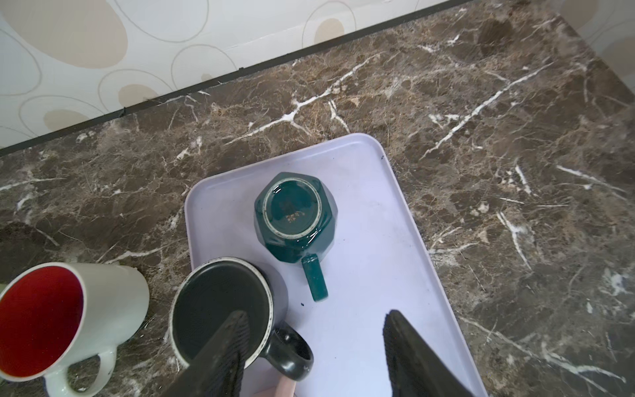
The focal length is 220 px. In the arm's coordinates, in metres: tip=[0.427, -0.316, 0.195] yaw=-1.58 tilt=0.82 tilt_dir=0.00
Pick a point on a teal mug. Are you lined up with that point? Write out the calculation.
Teal mug: at (294, 205)
Going straight down, the gripper lands at: (314, 301)
Gap right in the picture ~ -0.015 m
Gap up in the picture ~ 0.071 m
Picture right, in the arm's axes = (cos(yaw), sin(yaw)) = (cos(-1.58), sin(-1.58)) = (-0.009, -1.000)
Picture up, in the arm's axes = (-sin(yaw), cos(yaw)) = (1.000, -0.009)
Move = gap right * picture right + gap up * picture up = -0.015 * (-0.009, -1.000) + 0.071 * (1.000, -0.009) = (0.071, 0.014) m
New position = tip + move = (0.427, -0.316) + (0.071, 0.014) = (0.498, -0.302) m
Length of the move = sqrt(0.071**2 + 0.014**2) = 0.072 m
Lined up (within 0.02 m)? 0.072 >= 0.02, so no
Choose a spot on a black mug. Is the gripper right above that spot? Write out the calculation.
Black mug: at (228, 286)
Going straight down, the gripper lands at: (314, 301)
Gap right in the picture ~ -0.067 m
Gap up in the picture ~ 0.016 m
Picture right, in the arm's axes = (cos(yaw), sin(yaw)) = (cos(-1.58), sin(-1.58)) = (-0.009, -1.000)
Picture up, in the arm's axes = (-sin(yaw), cos(yaw)) = (1.000, -0.009)
Move = gap right * picture right + gap up * picture up = -0.067 * (-0.009, -1.000) + 0.016 * (1.000, -0.009) = (0.017, 0.067) m
New position = tip + move = (0.427, -0.316) + (0.017, 0.067) = (0.444, -0.249) m
Length of the move = sqrt(0.017**2 + 0.067**2) = 0.069 m
Lined up (within 0.02 m)? 0.069 >= 0.02, so no
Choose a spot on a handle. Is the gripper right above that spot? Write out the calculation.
Handle: at (60, 383)
Going straight down, the gripper lands at: (314, 301)
Gap right in the picture ~ -0.215 m
Gap up in the picture ~ -0.055 m
Picture right, in the arm's axes = (cos(yaw), sin(yaw)) = (cos(-1.58), sin(-1.58)) = (-0.009, -1.000)
Picture up, in the arm's axes = (-sin(yaw), cos(yaw)) = (1.000, -0.009)
Move = gap right * picture right + gap up * picture up = -0.215 * (-0.009, -1.000) + (-0.055) * (1.000, -0.009) = (-0.053, 0.215) m
New position = tip + move = (0.427, -0.316) + (-0.053, 0.215) = (0.374, -0.101) m
Length of the move = sqrt((-0.053)**2 + 0.215**2) = 0.221 m
Lined up (within 0.02 m)? 0.221 >= 0.02, so no
